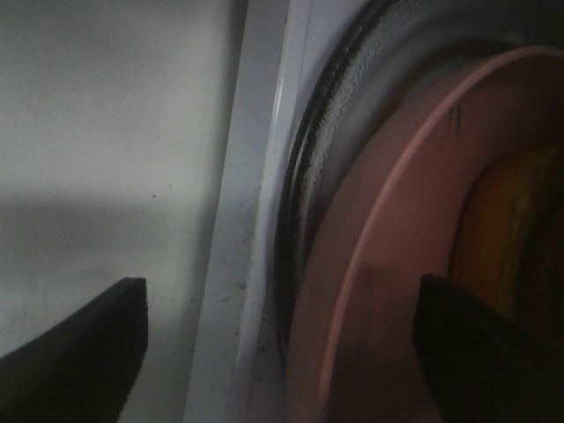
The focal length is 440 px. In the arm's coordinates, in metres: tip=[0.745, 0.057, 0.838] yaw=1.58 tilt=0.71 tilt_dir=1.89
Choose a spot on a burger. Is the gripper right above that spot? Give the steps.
Burger: at (515, 219)
Going straight down, the gripper lands at: (176, 256)
Gap right in the picture: about 0.102 m
Gap up in the picture: about 0.014 m
Picture right, in the arm's axes = (cos(yaw), sin(yaw)) = (cos(1.58), sin(1.58)) = (-0.009, 1.000)
Picture up, in the arm's axes = (-sin(yaw), cos(yaw)) = (-1.000, -0.009)
Move = gap right * picture right + gap up * picture up = 0.102 * (-0.009, 1.000) + 0.014 * (-1.000, -0.009) = (-0.015, 0.102) m
New position = tip + move = (0.745, 0.057) + (-0.015, 0.102) = (0.730, 0.159) m
Length of the move = sqrt((-0.015)^2 + 0.102^2) = 0.103 m
Lined up (within 0.02 m)? 0.103 >= 0.02, so no
